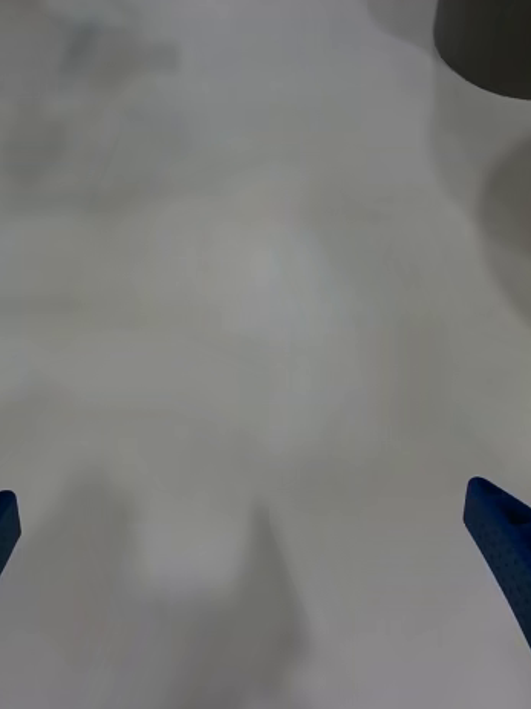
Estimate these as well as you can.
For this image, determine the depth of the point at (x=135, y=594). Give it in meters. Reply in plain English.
Relative to the camera, the point at (x=135, y=594) sits at a depth of 0.339 m.

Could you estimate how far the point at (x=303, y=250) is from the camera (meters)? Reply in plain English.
As far as I can tell, the point at (x=303, y=250) is 0.441 m from the camera.

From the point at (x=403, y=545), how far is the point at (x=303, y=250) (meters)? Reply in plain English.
The segment joining the point at (x=403, y=545) and the point at (x=303, y=250) has a length of 0.212 m.

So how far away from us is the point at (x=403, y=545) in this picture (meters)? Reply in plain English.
From the lens, the point at (x=403, y=545) is about 0.355 m away.

